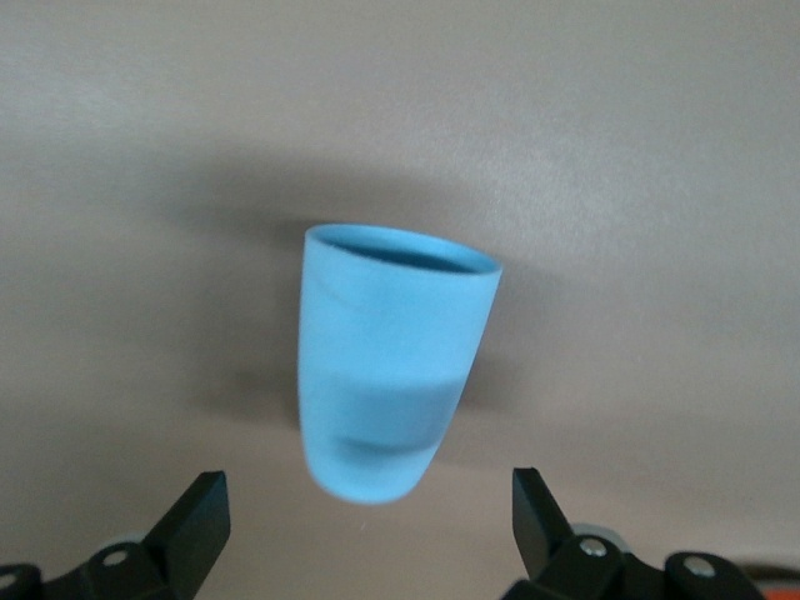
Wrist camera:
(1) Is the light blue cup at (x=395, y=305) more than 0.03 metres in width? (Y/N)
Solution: Y
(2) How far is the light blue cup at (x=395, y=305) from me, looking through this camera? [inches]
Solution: 7 inches
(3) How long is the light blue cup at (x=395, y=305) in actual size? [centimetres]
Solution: 12 centimetres
